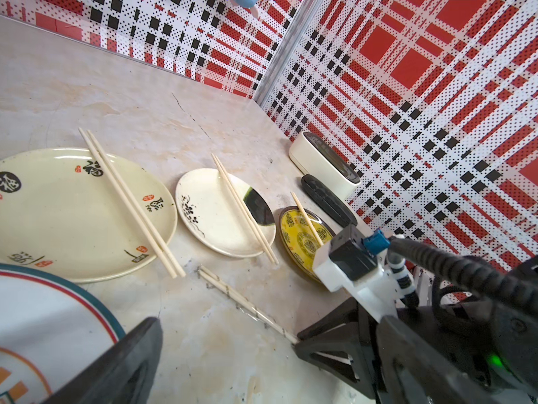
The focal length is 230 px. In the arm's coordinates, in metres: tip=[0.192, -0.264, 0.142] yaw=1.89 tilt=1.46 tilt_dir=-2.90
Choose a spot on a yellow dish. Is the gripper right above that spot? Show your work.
Yellow dish: at (302, 246)
Where the gripper would land: below the picture
Error right in the picture ≈ 0.141 m
Error up in the picture ≈ 0.219 m
Picture right, in the arm's axes = (cos(yaw), sin(yaw)) = (cos(1.89), sin(1.89)) = (-0.314, 0.949)
Picture up, in the arm's axes = (-sin(yaw), cos(yaw)) = (-0.949, -0.314)
Move = error right × picture right + error up × picture up = 0.141 × (-0.314, 0.949) + 0.219 × (-0.949, -0.314) = (-0.252, 0.065) m
New position = tip + move = (0.192, -0.264) + (-0.252, 0.065) = (-0.060, -0.199) m
Length of the move = √((-0.252)² + 0.065²) = 0.260 m
Lined up (within 0.02 m)? 0.260 ≥ 0.02, so no
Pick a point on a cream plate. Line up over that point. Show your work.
Cream plate: at (46, 216)
Where the gripper would land: below the picture
Error right in the picture ≈ -0.149 m
Error up in the picture ≈ 0.104 m
Picture right, in the arm's axes = (cos(yaw), sin(yaw)) = (cos(1.89), sin(1.89)) = (-0.314, 0.949)
Picture up, in the arm's axes = (-sin(yaw), cos(yaw)) = (-0.949, -0.314)
Move = error right × picture right + error up × picture up = -0.149 × (-0.314, 0.949) + 0.104 × (-0.949, -0.314) = (-0.052, -0.174) m
New position = tip + move = (0.192, -0.264) + (-0.052, -0.174) = (0.140, -0.438) m
Length of the move = √((-0.052)² + (-0.174)²) = 0.182 m
Already lined up (within 0.02 m)? 0.182 ≥ 0.02, so no
